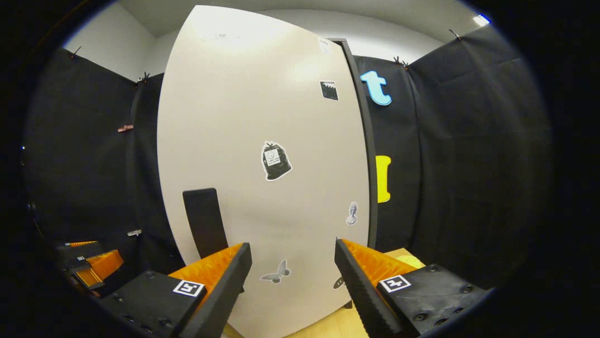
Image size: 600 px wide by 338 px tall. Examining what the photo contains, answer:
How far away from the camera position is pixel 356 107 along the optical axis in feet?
1.149

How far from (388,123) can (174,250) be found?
1542 mm

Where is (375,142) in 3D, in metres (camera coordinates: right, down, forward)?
(0.457, -0.179, 0.997)

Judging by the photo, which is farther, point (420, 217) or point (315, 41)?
point (420, 217)

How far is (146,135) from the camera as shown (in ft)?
2.230

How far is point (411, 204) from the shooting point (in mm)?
1054

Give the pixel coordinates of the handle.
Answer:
(201,219)

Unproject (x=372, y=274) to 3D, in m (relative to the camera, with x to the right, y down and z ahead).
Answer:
(0.046, 0.073, 0.085)

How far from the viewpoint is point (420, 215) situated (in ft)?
3.371

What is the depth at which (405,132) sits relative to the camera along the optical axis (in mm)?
1014

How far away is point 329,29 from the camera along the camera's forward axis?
0.996 meters

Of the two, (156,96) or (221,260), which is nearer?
(221,260)

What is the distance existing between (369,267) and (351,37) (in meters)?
1.572

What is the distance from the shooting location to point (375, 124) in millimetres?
990

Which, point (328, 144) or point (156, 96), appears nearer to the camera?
point (328, 144)

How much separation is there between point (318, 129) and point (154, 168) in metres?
0.888

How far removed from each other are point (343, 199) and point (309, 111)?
187 millimetres

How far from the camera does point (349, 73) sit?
0.347 m
